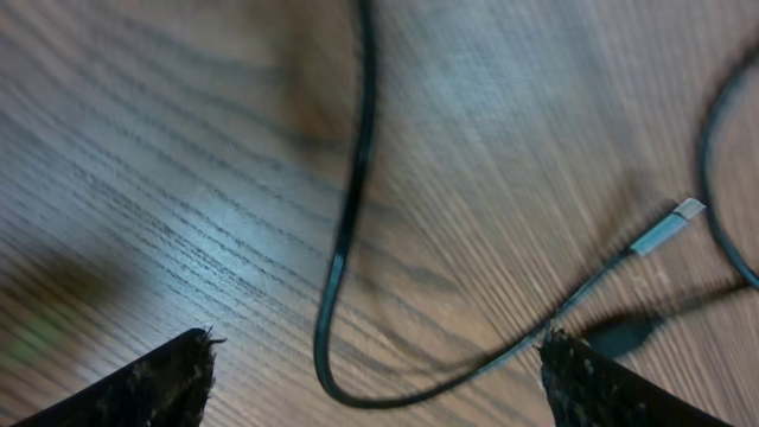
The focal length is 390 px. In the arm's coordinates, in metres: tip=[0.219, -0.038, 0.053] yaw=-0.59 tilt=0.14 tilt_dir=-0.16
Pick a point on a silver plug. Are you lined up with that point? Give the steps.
Silver plug: at (670, 225)
Going straight down, the gripper lands at: (358, 235)
Offset right in the picture: about 0.138 m
Offset up in the picture: about -0.001 m
Picture right, in the arm's axes = (cos(yaw), sin(yaw)) = (cos(-0.59), sin(-0.59)) = (0.831, -0.556)
Picture up, in the arm's axes = (-sin(yaw), cos(yaw)) = (0.556, 0.831)
Move = offset right * picture right + offset up * picture up = 0.138 * (0.831, -0.556) + (-0.001) * (0.556, 0.831) = (0.114, -0.078) m
Target = tip + move = (0.219, -0.038) + (0.114, -0.078) = (0.333, -0.116) m
Length of the move = sqrt(0.114^2 + (-0.078)^2) = 0.138 m
Lined up (within 0.02 m)? 0.138 >= 0.02, so no
